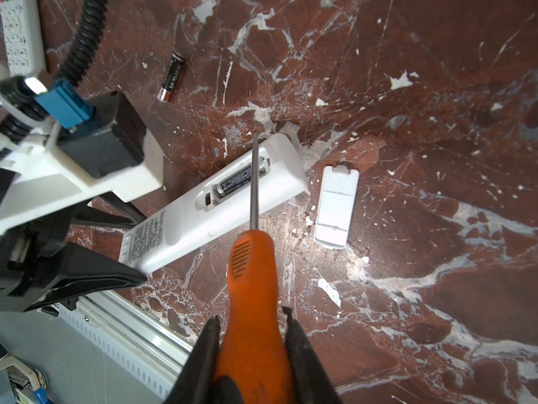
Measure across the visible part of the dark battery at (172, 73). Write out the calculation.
True size ≈ 4.3 cm
Edge pixels: (162, 101), (179, 54)
Size in the image = √((179 − 162)² + (101 − 54)²) = 50 px
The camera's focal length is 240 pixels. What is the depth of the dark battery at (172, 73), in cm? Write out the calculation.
Distance = focal length × true size / size in the image = 240 × 4.3 / 50 = 20.6 cm
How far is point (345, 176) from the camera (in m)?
0.18
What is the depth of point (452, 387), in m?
0.18
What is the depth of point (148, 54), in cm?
22.7
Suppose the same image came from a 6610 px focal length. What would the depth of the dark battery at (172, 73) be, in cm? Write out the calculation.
Distance = focal length × true size / size in the image = 6610 × 4.3 / 50 = 568.5 cm
